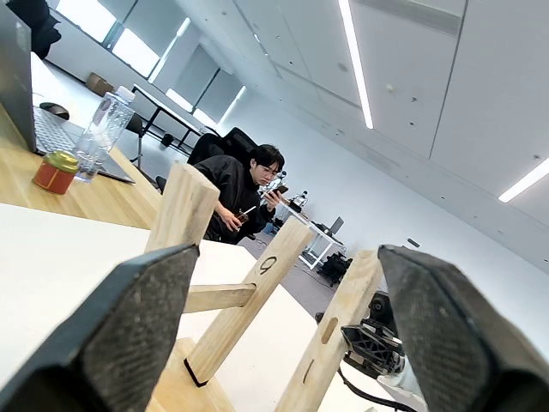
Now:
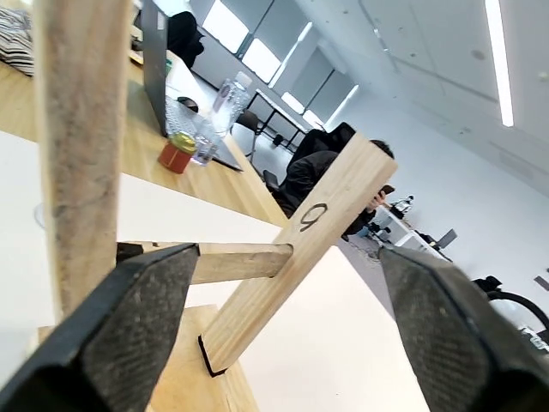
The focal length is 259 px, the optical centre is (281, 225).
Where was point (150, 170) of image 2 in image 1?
[26, 194]
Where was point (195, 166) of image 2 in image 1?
[78, 184]
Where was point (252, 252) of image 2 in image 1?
moved
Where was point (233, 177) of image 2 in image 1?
[125, 190]
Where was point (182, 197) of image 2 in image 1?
[71, 221]
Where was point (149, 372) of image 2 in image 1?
on the gripper
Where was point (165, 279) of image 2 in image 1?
on the gripper
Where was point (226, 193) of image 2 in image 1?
[121, 209]
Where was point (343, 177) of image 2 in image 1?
moved
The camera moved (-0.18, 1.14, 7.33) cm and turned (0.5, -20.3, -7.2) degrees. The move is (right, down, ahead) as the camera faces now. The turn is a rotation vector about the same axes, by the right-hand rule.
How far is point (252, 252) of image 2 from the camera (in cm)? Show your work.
In image 1: it moved, so can't triangulate
Estimated depth ~ 14.8 cm
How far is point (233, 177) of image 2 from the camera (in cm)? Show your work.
In image 1: (125, 190)
Lens distortion: small
With the camera's turn undone = (125, 190) rotated by (-0.5, 20.3, 7.2) degrees = (236, 185)
Parallax in y = 185 - 177 = 8 px, too small to triangulate
Estimated depth ~ 67.5 cm
